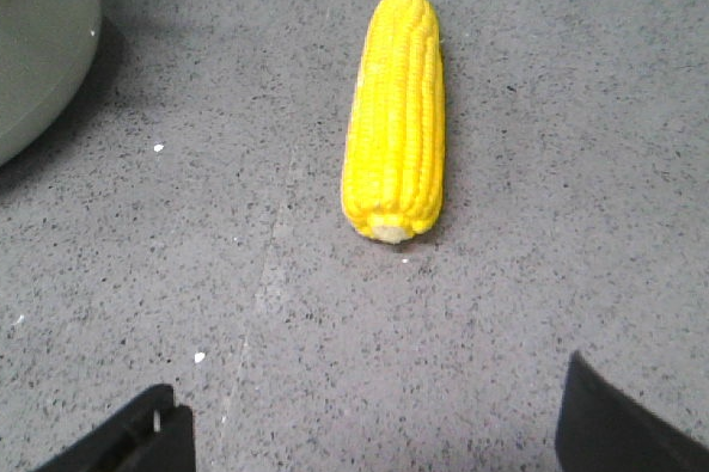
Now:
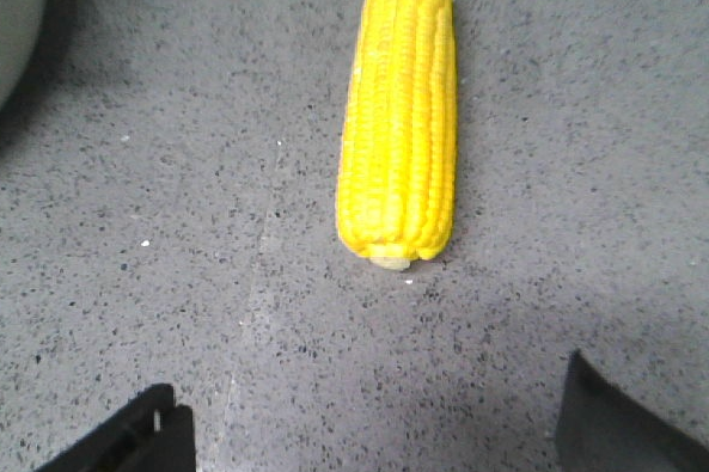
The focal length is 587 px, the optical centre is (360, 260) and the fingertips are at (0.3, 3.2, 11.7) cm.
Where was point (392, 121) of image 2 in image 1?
[389, 114]
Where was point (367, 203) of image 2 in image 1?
[368, 177]
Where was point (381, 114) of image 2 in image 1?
[380, 109]
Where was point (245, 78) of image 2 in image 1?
[265, 101]
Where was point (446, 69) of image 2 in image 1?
[435, 80]
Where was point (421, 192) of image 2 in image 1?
[414, 169]
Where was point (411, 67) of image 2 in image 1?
[406, 75]
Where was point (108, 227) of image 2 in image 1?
[140, 217]
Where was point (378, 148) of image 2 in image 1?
[377, 135]
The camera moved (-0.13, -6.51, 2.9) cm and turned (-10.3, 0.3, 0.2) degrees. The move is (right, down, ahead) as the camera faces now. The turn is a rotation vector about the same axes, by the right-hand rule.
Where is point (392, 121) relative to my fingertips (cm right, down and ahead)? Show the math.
Same point in image 1: (389, 114)
Lens distortion: small
Corrected for the turn = (389, 114) rotated by (10.3, -0.3, -0.2) degrees = (387, -5)
Shift in y = -5 - 121 = -126 px
Pixels from centre = -5 - 260 = -265 px
Depth = (focal length × move down - pixels from centre × move ahead) / shift = (587 × (-6.51) - (-265) × 2.9) / (-126) = (-3821.37 - (-768.5)) / (-126) = -3052.87 / (-126) = 24.2 cm
Right of the camera = (x - centre x) × depth / focal length = (392 - 360) × 24.2 / 587 = 1.3 cm
Down from the camera = (y - centre y) × depth / focal length = (121 - 260) × 24.2 / 587 = -5.7 cm
From the fingertips = (right, down, depth) - fingertips = (1.3, -5.7, 24.2) - (0.3, 3.2, 11.7) = (1.0, -8.9, 12.5) cm
Between the fingers? no
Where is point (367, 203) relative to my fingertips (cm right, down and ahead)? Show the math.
Same point in image 1: (368, 177)
Lens distortion: small
Corrected for the turn = (368, 177) rotated by (10.3, -0.3, -0.2) degrees = (365, 65)
Shift in y = 65 - 203 = -138 px
Pixels from centre = 65 - 260 = -195 px
Depth = (focal length × move down - pixels from centre × move ahead) / shift = (587 × (-6.51) - (-195) × 2.9) / (-138) = (-3821.37 - (-565.5)) / (-138) = -3255.87 / (-138) = 23.6 cm
Right of the camera = (x - centre x) × depth / focal length = (367 - 360) × 23.6 / 587 = 0.3 cm
Down from the camera = (y - centre y) × depth / focal length = (203 - 260) × 23.6 / 587 = -2.3 cm
From the fingertips = (right, down, depth) - fingertips = (0.3, -2.3, 23.6) - (0.3, 3.2, 11.7) = (0.0, -5.5, 11.9) cm
Between the fingers? no
